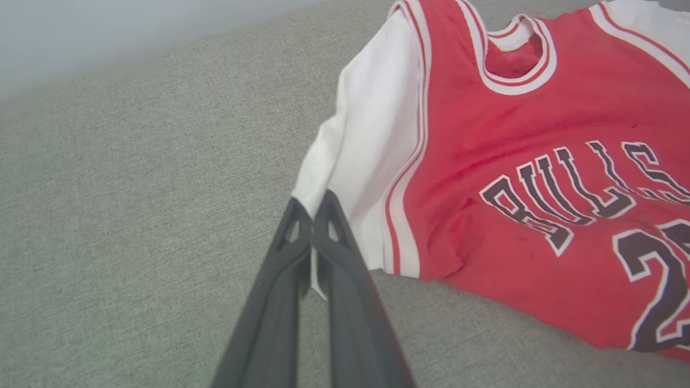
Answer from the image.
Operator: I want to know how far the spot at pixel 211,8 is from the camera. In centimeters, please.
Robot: Roughly 40.7 cm.
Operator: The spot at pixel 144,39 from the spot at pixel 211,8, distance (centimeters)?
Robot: About 10.1 cm, straight-line.
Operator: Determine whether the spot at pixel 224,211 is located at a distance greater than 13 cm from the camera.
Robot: yes
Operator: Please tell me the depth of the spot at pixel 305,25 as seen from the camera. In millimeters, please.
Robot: The spot at pixel 305,25 sits about 318 mm away.
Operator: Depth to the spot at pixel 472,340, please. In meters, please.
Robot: Around 0.193 m.
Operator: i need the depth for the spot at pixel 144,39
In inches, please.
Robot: Its depth is about 15.9 in.
